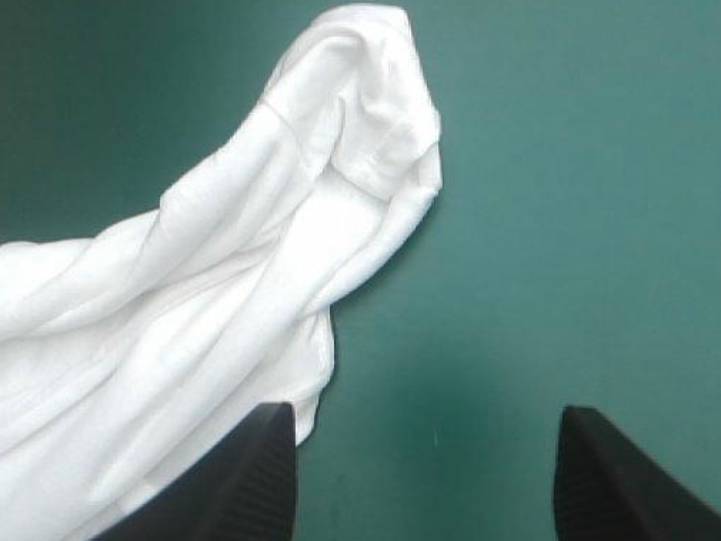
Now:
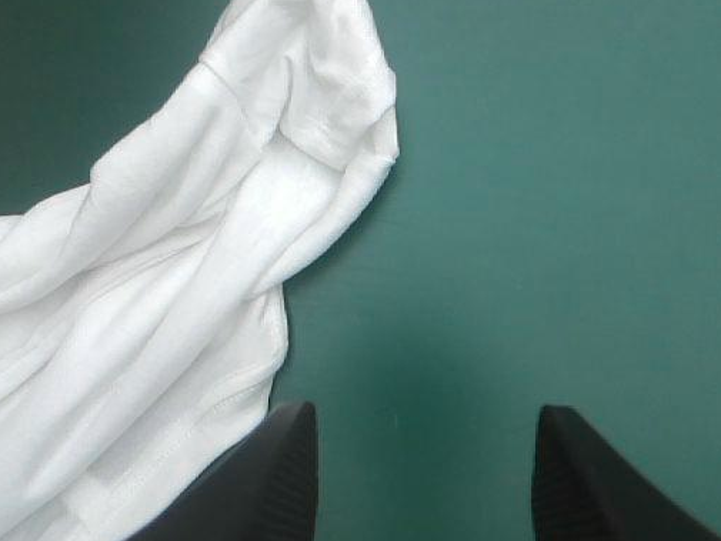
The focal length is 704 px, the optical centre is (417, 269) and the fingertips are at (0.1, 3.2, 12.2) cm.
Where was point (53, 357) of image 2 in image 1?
[117, 370]
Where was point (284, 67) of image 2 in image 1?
[337, 106]
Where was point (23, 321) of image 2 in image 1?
[89, 337]
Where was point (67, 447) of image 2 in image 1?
[128, 455]
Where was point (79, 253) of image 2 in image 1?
[146, 274]
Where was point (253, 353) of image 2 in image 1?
[301, 371]
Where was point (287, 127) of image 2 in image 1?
[338, 161]
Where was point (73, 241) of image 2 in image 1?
[141, 263]
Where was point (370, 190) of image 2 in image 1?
[414, 219]
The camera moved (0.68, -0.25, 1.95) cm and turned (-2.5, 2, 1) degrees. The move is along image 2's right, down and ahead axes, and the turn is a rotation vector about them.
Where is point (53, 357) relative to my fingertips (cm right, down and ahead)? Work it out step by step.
Match in image 1: (117, 370)
Lens distortion: small
With the camera's turn undone = (117, 370) rotated by (2.5, -2, -1) degrees = (91, 346)
Disparity in x = 91 − 53 = 38 px
Pixels from centre = 91 − 417 = -326 px
Depth = (focal length × move right − pixels from centre × move ahead) ÷ disparity = (704 × 0.68 − (-326) × 1.95) ÷ 38 = (478.72 − (-635.7)) ÷ 38 = 1114.42 ÷ 38 = 29.3 cm
Right of the camera ≈ -15.0 cm
Down from the camera ≈ 3.7 cm
From the fingertips = (right, down, depth) − fingertips = (-15.0, 3.7, 29.3) − (0.1, 3.2, 12.2) = (-15.1, 0.5, 17.1) cm
Between the fingers? no
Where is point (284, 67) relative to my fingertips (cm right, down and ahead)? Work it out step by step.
Match in image 1: (337, 106)
Lens distortion: small
With the camera's turn undone = (337, 106) rotated by (2.5, -2, -1) degrees = (308, 74)
Disparity in x = 308 − 284 = 24 px
Pixels from centre = 308 − 417 = -109 px
Depth = (focal length × move right − pixels from centre × move ahead) ÷ disparity = (704 × 0.68 − (-109) × 1.95) ÷ 24 = (478.72 − (-212.55)) ÷ 24 = 691.27 ÷ 24 = 28.8 cm
Right of the camera = (x − centre x) × depth ÷ focal length = (284 − 417) × 28.8 ÷ 704 = -5.4 cm
Down from the camera = (y − centre y) × depth ÷ focal length = (67 − 269) × 28.8 ÷ 704 = -8.3 cm
From the fingertips = (right, down, depth) − fingertips = (-5.4, -8.3, 28.8) − (0.1, 3.2, 12.2) = (-5.5, -11.5, 16.6) cm
Between the fingers? no
